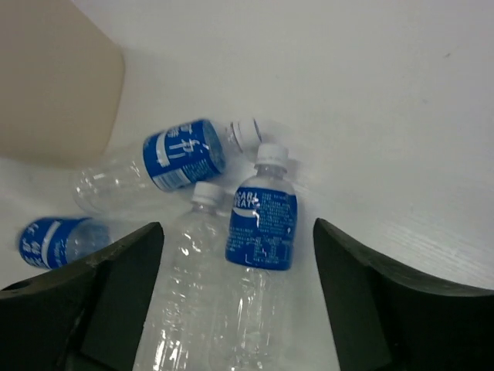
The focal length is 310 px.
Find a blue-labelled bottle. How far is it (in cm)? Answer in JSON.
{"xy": [187, 154], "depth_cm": 29.3}
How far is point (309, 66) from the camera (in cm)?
33.6
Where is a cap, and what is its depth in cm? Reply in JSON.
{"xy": [272, 154], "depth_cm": 29.0}
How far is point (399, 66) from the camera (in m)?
0.311
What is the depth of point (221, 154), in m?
0.309
